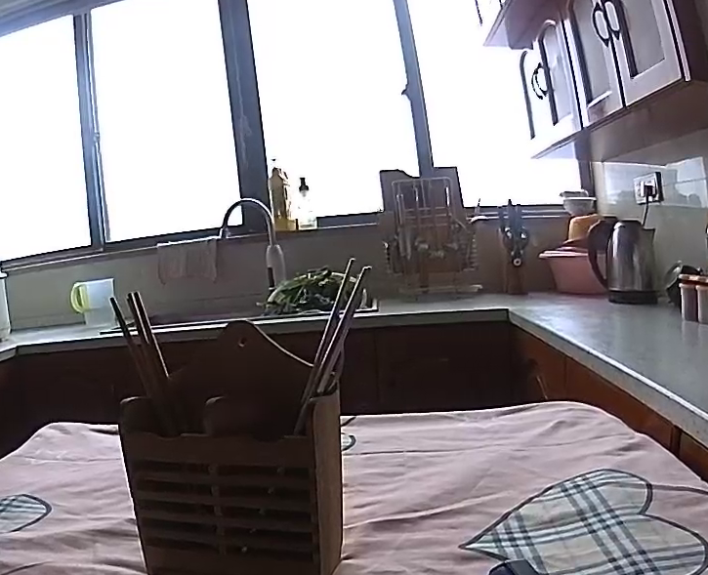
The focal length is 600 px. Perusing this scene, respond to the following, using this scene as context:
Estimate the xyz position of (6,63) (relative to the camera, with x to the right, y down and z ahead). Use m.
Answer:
(-1.513, -1.104, 2.305)

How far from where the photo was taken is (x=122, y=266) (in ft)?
7.02

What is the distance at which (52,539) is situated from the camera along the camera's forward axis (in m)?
0.44

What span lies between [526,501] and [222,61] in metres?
2.21

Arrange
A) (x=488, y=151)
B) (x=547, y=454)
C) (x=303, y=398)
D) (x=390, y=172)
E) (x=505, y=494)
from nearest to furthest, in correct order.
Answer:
(x=303, y=398) → (x=505, y=494) → (x=547, y=454) → (x=390, y=172) → (x=488, y=151)

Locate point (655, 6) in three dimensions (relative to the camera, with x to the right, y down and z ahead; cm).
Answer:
(61.0, -56.2, 98.0)

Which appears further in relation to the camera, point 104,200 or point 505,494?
point 104,200

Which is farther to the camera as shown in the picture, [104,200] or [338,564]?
[104,200]

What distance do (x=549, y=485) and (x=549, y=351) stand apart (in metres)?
0.69

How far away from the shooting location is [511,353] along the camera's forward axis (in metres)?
1.51

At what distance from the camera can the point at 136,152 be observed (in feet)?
7.65

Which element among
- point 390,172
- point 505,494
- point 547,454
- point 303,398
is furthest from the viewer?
point 390,172

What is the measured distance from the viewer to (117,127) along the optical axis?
232.8 centimetres

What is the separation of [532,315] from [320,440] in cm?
109.3

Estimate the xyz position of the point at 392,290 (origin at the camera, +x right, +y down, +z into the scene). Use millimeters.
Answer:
(126, 8, 1993)

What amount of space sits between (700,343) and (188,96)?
205.9cm

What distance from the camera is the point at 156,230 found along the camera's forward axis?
7.684 ft

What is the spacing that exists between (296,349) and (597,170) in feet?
4.67

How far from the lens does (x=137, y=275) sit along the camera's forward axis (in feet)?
7.00

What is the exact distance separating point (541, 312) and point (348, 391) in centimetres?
54.5

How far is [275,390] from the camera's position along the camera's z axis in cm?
42.9

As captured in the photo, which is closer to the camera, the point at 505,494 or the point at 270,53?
the point at 505,494

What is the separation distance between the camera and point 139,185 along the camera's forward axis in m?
2.34
